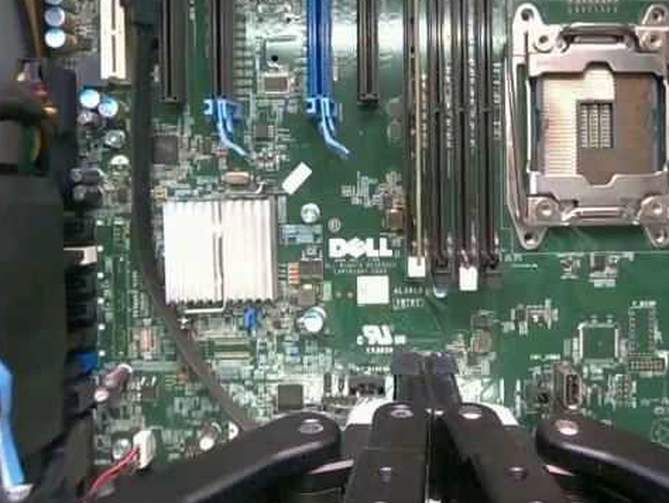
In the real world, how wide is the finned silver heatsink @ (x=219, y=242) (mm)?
45 mm

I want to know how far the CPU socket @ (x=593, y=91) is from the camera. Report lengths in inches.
9.2 in

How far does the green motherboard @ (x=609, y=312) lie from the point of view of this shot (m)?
0.238 m

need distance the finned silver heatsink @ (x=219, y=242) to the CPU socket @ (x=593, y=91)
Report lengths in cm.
16.8 cm

